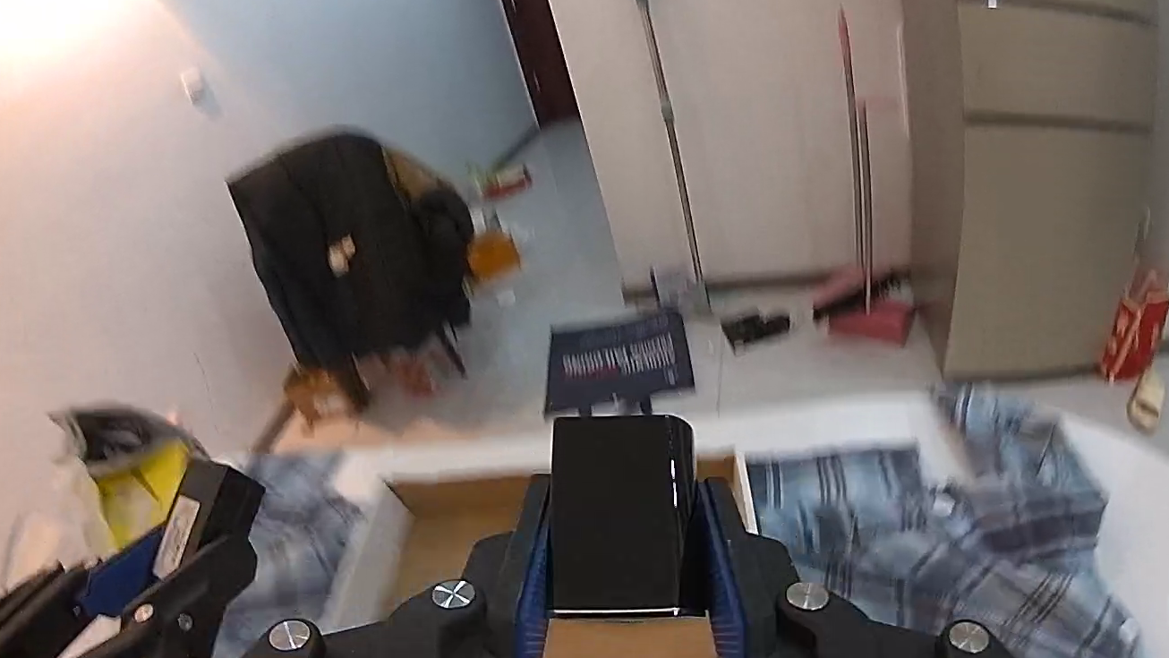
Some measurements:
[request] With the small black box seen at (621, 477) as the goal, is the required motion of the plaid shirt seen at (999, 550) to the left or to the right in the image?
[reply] left
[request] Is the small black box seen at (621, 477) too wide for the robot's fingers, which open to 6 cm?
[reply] no
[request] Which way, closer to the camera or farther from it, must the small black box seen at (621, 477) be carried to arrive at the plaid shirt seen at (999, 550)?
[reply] farther
